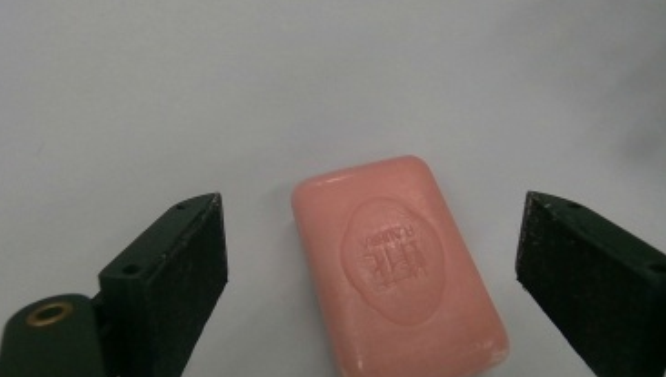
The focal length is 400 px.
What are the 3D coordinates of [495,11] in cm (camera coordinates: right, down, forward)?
(9.1, -9.9, 22.2)

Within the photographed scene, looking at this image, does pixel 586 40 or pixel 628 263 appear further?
pixel 586 40

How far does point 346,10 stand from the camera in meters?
0.22

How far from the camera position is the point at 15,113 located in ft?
0.62

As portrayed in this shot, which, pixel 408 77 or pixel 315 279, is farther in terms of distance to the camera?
pixel 408 77

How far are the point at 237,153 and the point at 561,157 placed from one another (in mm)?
146

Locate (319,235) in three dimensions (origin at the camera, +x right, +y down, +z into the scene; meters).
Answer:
(-0.005, 0.016, 0.132)

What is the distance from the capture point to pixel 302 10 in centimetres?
22.2

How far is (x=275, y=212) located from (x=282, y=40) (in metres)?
0.10

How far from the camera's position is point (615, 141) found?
0.596 ft

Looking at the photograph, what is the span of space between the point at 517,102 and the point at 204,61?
158 millimetres

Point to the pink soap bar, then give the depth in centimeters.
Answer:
(397,275), 12.4 centimeters

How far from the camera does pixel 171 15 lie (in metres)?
0.22

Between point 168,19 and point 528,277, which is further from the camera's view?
point 168,19

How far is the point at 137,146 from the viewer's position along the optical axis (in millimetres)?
179

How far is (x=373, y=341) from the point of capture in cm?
11.5

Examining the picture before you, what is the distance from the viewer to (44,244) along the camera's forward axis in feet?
0.52

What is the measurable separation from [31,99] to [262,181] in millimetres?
126
